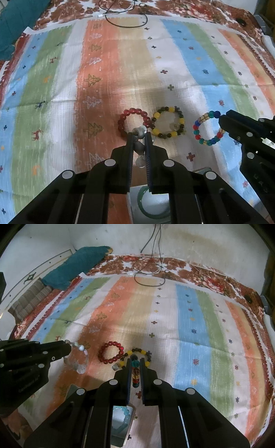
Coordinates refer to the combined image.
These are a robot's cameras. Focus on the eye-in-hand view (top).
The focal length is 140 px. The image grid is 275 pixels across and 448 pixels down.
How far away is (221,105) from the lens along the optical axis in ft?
1.06

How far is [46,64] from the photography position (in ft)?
1.13

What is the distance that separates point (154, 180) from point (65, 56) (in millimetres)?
427

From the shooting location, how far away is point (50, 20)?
0.47 m

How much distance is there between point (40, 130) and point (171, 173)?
30.2 cm

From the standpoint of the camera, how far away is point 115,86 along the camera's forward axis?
0.32m

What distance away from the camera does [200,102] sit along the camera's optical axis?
1.050ft

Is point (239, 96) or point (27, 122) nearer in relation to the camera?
point (27, 122)

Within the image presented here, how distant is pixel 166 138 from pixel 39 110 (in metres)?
0.30

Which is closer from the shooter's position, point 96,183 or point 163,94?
point 96,183

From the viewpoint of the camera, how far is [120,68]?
0.35 m

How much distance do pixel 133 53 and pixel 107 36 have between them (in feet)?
0.43

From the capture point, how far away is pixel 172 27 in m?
0.49

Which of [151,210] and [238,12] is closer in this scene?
[151,210]

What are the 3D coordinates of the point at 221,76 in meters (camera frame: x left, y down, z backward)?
(-0.278, -0.114, -0.378)

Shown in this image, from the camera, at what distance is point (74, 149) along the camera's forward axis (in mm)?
245

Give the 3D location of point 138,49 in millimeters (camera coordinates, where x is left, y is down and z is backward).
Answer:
(-4, -193, -394)
